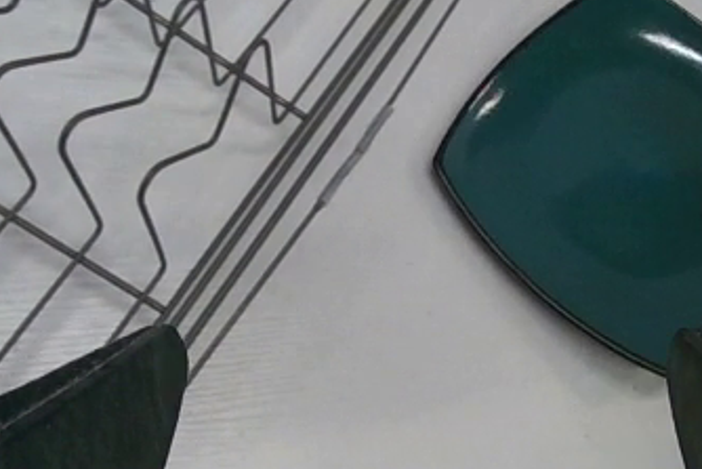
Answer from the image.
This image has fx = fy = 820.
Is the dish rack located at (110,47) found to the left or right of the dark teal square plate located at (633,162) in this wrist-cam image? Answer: left
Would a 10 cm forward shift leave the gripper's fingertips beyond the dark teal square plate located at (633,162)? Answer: no
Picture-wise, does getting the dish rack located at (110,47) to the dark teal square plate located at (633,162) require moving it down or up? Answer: down
